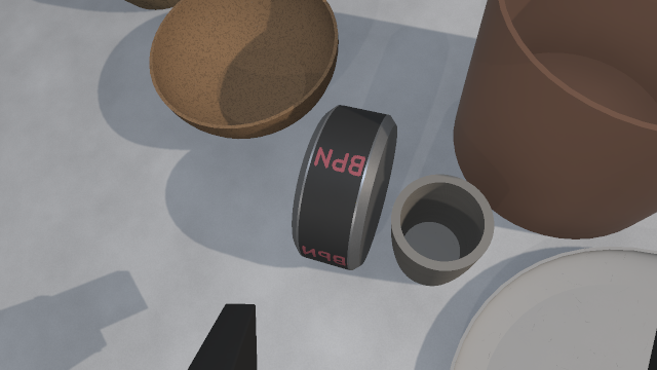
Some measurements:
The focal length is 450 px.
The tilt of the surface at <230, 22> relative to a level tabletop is 54 degrees.
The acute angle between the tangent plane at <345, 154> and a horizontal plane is 1 degree.
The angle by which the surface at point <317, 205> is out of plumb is 56 degrees.
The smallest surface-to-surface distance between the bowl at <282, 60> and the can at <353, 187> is 2 centimeters.
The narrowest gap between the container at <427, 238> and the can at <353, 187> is 1 centimeter.
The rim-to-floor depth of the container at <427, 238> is 6 centimeters.
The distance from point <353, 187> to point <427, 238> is 9 centimeters.
